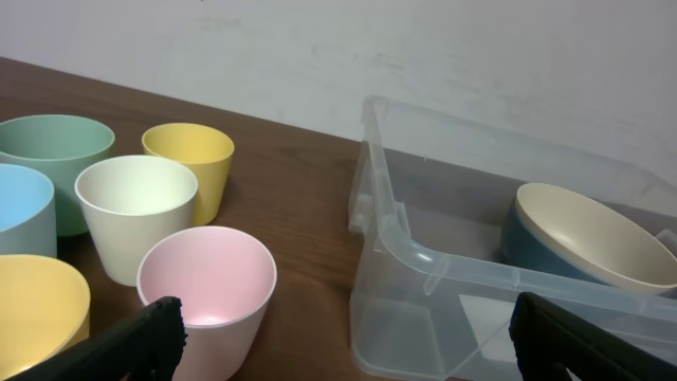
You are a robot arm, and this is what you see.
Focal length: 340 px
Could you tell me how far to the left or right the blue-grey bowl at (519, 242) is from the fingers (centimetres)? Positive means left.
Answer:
-18.9
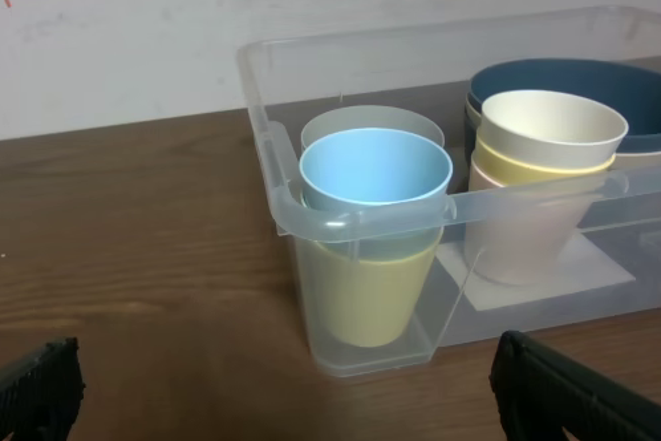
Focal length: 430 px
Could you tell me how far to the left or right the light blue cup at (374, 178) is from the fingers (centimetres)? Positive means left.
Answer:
-5.8
